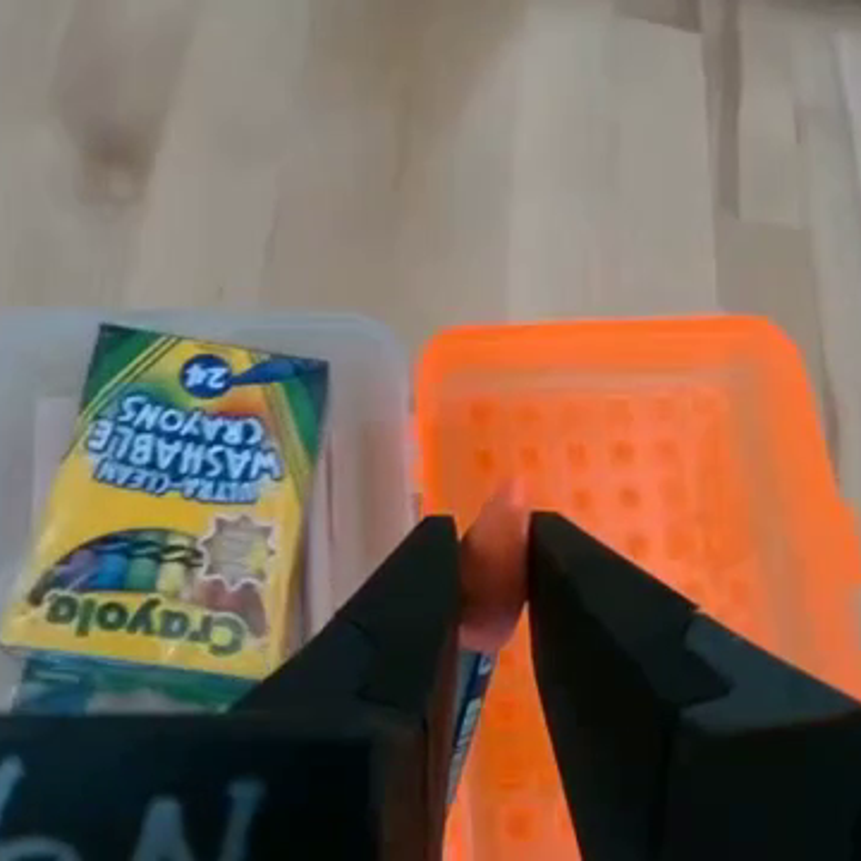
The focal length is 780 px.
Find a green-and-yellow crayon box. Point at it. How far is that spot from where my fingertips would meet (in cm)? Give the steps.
Where the fingertips would meet: pixel (496, 563), depth ≈ 10.9 cm
Green-and-yellow crayon box: pixel (166, 558), depth ≈ 20.8 cm
Forward = object depth − fingertip depth = 20.8 − 10.9 = 9.9 cm
Right of the fingertips ≈ -7.9 cm
Down from the fingertips ≈ 1.6 cm
Total distance = √(forward² + right² + down²) = √(9.9² + (-7.9)² + 1.6²) = 12.8 cm
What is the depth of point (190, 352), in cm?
23.7
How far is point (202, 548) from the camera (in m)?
0.211
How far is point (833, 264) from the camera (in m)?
0.352
